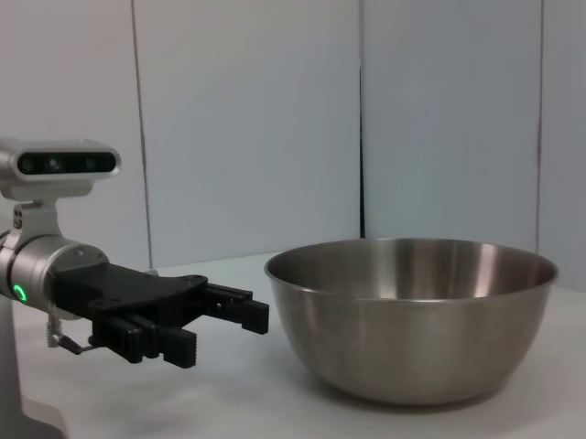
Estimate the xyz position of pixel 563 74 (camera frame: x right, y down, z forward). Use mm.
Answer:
(308, -171, 652)

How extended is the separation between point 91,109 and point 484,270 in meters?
0.60

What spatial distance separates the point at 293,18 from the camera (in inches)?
36.76

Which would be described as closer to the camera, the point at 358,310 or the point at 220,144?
the point at 358,310

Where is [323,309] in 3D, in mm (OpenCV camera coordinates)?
(16, 58, 363)

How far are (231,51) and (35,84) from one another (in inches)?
11.56

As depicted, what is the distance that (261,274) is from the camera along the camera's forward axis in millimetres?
816

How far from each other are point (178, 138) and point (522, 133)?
19.76 inches

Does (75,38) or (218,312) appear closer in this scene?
(218,312)

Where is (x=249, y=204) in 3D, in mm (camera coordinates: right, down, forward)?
(-85, -28, 950)

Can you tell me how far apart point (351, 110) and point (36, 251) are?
72.4 centimetres

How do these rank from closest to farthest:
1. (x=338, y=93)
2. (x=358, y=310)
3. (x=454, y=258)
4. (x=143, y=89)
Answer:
(x=358, y=310) → (x=454, y=258) → (x=143, y=89) → (x=338, y=93)

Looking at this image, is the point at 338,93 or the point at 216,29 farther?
the point at 338,93

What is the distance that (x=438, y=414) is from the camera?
0.38 m

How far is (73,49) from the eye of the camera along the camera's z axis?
786 millimetres

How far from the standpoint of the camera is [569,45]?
640 mm

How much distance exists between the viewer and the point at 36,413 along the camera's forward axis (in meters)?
0.42

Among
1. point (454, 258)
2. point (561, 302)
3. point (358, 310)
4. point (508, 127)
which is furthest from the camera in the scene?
point (508, 127)

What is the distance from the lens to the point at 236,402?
40.5 centimetres

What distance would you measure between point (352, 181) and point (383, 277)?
1.714 ft

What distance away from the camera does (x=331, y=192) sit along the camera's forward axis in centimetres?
102.5

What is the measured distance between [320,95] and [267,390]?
660mm

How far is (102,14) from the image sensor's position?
2.609 feet
